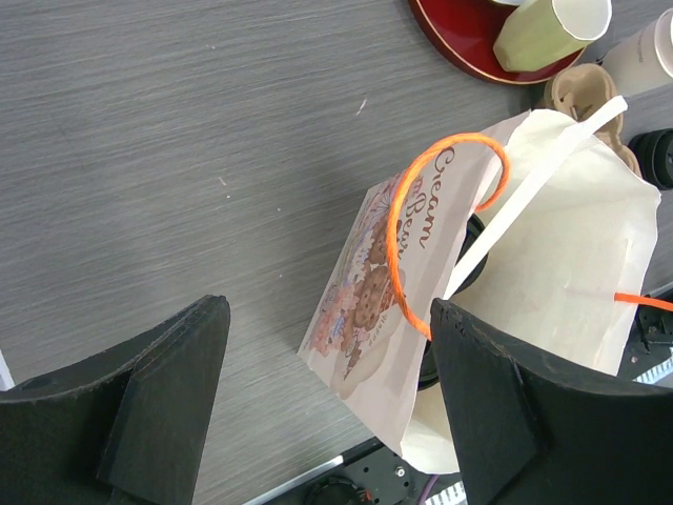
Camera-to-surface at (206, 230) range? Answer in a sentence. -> It's about 435 mm away.
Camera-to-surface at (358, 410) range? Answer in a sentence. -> It's about 265 mm away.
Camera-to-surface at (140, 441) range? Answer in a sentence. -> It's about 81 mm away.
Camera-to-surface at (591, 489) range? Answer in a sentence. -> It's about 62 mm away.
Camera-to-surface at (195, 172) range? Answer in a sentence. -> It's about 433 mm away.
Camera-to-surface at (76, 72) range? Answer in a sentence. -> It's about 402 mm away.
